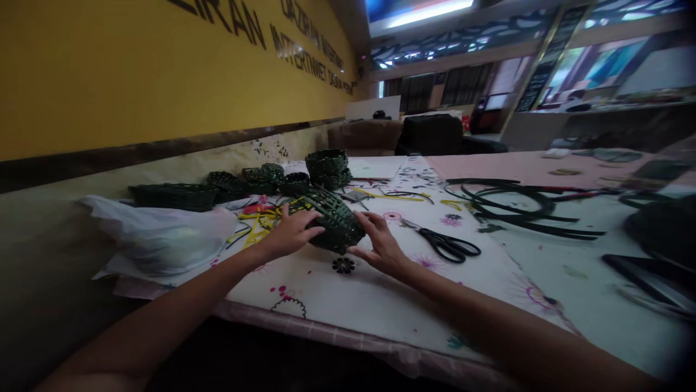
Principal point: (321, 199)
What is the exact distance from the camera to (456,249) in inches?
14.81

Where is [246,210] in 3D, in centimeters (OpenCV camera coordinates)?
(-30.1, 5.7, 68.2)

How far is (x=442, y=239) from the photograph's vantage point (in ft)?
1.313

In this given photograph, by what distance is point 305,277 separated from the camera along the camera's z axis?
362 millimetres

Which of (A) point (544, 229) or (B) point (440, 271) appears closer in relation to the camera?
(B) point (440, 271)

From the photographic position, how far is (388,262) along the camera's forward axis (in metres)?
0.279

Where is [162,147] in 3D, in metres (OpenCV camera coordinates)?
(-1.701, -0.734, 1.806)

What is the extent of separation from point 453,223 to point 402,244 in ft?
0.605

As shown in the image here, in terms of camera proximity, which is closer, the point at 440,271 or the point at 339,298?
the point at 339,298

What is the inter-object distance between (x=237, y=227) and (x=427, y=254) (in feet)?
1.842

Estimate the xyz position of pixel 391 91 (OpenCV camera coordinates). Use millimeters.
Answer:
(1757, -3596, 4255)

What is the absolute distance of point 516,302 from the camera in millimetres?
273

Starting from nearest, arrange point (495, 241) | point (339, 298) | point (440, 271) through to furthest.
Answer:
1. point (339, 298)
2. point (440, 271)
3. point (495, 241)

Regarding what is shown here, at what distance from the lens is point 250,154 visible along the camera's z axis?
980 millimetres

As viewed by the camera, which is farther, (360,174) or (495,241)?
(360,174)

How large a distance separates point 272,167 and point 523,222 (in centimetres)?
103.7

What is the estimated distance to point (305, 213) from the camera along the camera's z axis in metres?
0.296

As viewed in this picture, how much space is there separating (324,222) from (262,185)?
0.517 meters

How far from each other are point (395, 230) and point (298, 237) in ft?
1.031

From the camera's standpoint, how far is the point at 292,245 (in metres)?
0.264

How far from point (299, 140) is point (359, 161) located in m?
0.696

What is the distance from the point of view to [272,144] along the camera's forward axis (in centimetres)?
113.8

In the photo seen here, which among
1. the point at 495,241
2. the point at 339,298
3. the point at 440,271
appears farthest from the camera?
the point at 495,241
